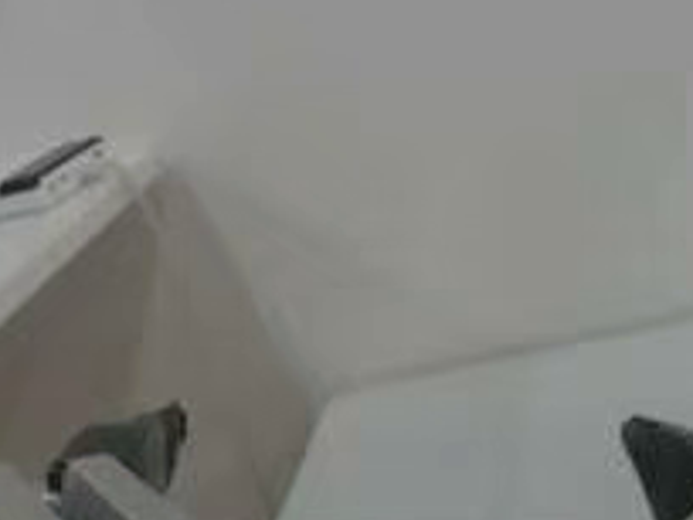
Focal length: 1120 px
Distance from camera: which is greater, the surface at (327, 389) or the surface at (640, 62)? the surface at (327, 389)
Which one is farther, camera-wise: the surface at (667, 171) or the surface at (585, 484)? the surface at (667, 171)
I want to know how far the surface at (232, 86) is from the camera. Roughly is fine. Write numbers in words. seven hundred forty-nine millimetres
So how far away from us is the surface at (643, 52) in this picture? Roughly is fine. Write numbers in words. six hundred eighty-three millimetres
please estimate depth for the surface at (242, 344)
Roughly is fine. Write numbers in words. eight hundred nineteen millimetres
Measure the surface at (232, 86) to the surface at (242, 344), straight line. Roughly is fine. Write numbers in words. one hundred ninety millimetres
